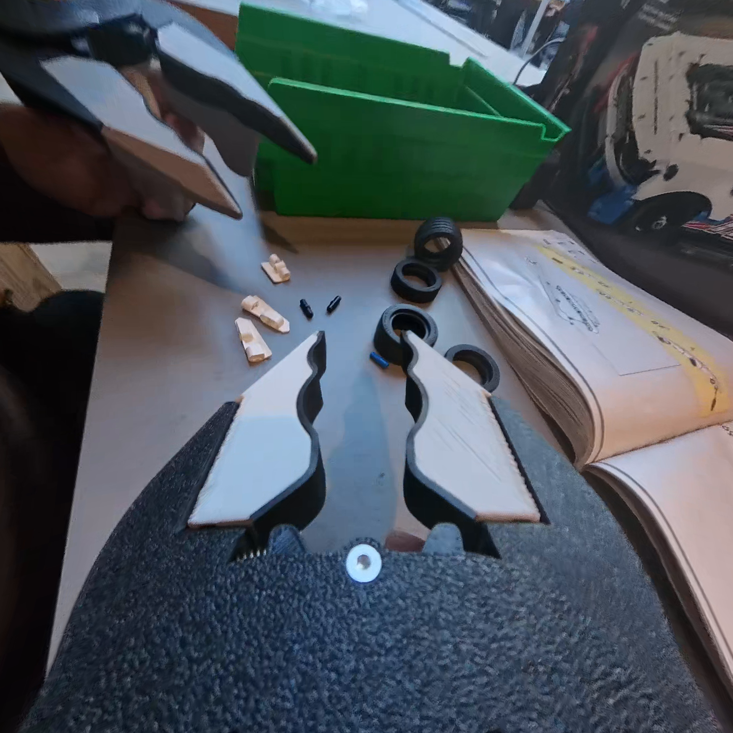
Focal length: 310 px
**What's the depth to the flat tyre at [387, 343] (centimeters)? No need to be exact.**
21 cm

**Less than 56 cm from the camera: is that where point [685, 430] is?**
Yes

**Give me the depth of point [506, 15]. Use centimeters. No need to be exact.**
236 cm

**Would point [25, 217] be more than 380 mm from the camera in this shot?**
No

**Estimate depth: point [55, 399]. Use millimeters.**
253 mm

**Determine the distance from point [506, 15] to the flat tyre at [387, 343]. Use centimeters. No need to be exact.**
359 cm

